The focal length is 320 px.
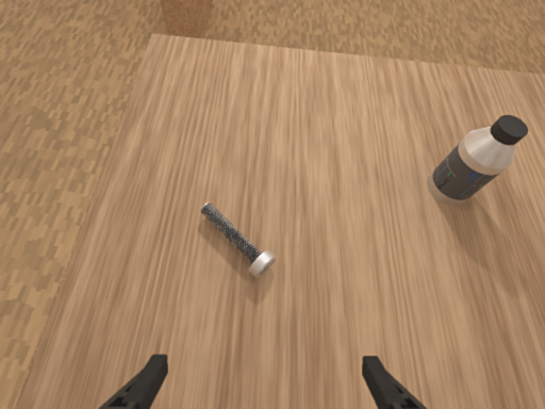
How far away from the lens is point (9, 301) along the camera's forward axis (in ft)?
3.179

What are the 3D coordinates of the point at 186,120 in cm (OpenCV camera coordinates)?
(-12.0, -11.7, 44.8)

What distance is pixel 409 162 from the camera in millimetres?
445

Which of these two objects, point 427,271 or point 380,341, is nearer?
point 380,341

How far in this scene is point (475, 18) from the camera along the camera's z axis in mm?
1948

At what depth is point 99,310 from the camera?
1.050 feet

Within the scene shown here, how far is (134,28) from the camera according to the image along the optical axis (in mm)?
1636

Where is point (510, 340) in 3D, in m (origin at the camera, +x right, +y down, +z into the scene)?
(0.253, 0.144, 0.340)

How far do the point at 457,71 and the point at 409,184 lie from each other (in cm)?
27.3

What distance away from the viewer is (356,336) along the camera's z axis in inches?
12.94

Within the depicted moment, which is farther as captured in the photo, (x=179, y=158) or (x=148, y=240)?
(x=179, y=158)

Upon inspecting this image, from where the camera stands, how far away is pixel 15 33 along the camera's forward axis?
5.059ft

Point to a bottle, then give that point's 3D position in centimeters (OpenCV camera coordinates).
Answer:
(476, 161), at (22.2, -4.7, 34.7)

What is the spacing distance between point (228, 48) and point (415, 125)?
0.325m

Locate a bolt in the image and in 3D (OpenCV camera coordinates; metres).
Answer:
(240, 241), at (-0.035, 0.040, 0.344)

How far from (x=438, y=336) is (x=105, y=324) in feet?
1.113

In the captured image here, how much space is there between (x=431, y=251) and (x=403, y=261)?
0.128 ft

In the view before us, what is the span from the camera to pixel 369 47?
67.82 inches

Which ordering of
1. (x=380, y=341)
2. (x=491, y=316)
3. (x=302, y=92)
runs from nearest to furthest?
(x=380, y=341) → (x=491, y=316) → (x=302, y=92)
